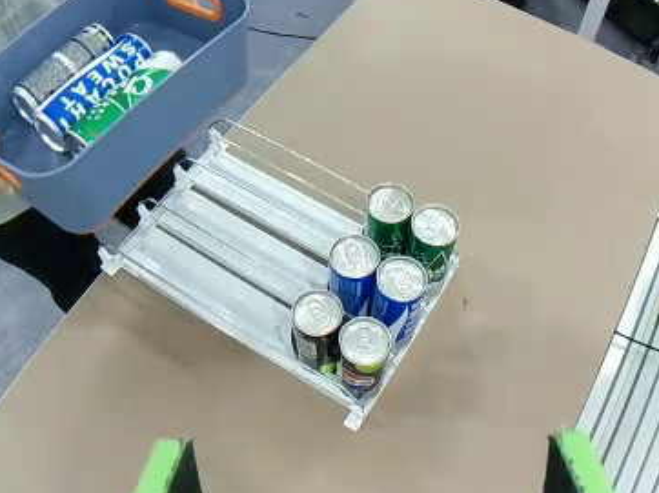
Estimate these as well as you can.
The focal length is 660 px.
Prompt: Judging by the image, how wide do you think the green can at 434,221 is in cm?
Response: 5 centimeters.

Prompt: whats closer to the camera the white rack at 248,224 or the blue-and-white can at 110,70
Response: The blue-and-white can.

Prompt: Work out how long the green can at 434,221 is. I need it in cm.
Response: 8 centimeters.

